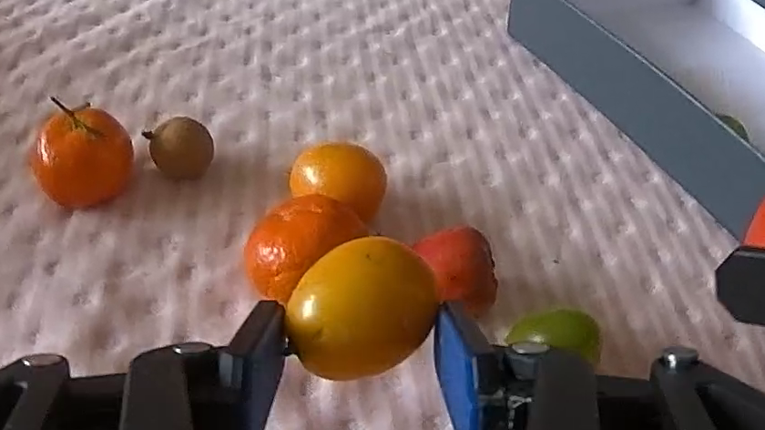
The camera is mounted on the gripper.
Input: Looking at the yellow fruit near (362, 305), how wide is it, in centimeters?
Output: 3.6
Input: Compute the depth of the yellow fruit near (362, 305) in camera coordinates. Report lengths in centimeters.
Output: 14.5
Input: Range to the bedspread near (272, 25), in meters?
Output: 0.361
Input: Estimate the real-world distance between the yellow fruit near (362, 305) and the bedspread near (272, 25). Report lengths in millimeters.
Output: 245
